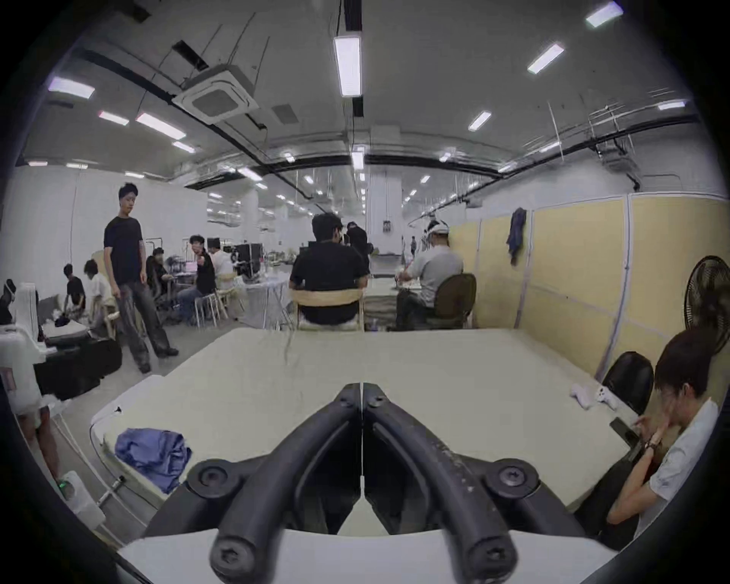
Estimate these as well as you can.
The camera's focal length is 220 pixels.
Quick one: depth of the spot at x=488, y=331?
(A) 0.7 m (B) 1.3 m
(B)
Which one is closer to the lens, the spot at x=260, y=349 or the spot at x=318, y=201, in this image?
(A) the spot at x=318, y=201 (B) the spot at x=260, y=349
(B)
The spot at x=381, y=230 farther than the spot at x=253, y=319 by?
(A) 1.8 m (B) 3.7 m
(B)
Let me know the depth of the spot at x=284, y=115.
(A) 2.4 m (B) 4.8 m
(B)
Along the viewing direction, how far away is the spot at x=249, y=118?
(A) 8.7 m (B) 4.6 m
(B)
